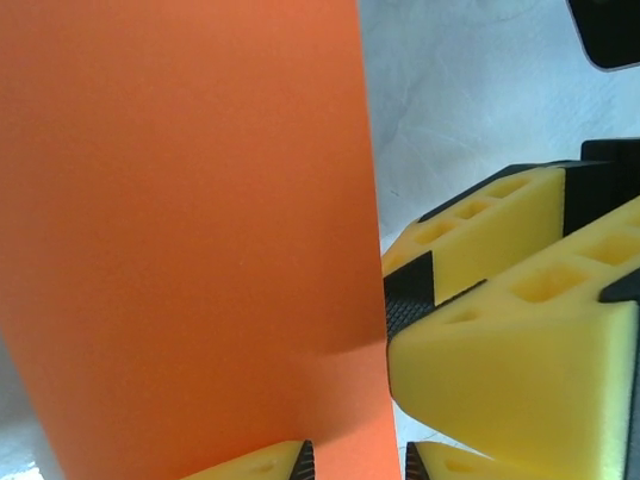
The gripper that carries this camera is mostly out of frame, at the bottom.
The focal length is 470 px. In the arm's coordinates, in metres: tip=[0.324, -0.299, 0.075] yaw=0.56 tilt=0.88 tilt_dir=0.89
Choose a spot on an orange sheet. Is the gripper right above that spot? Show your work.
Orange sheet: at (180, 268)
Spot straight below the gripper: (336, 453)
Error right in the picture ≈ -0.028 m
Error up in the picture ≈ 0.042 m
Picture right, in the arm's axes = (cos(yaw), sin(yaw)) = (cos(0.56), sin(0.56)) = (0.847, 0.531)
Picture up, in the arm's axes = (-sin(yaw), cos(yaw)) = (-0.531, 0.847)
Move = error right × picture right + error up × picture up = -0.028 × (0.847, 0.531) + 0.042 × (-0.531, 0.847) = (-0.046, 0.021) m
Target = tip + move = (0.324, -0.299) + (-0.046, 0.021) = (0.278, -0.278) m
Length of the move = √((-0.046)² + 0.021²) = 0.051 m
Lined up (within 0.02 m)? 0.051 ≥ 0.02, so no
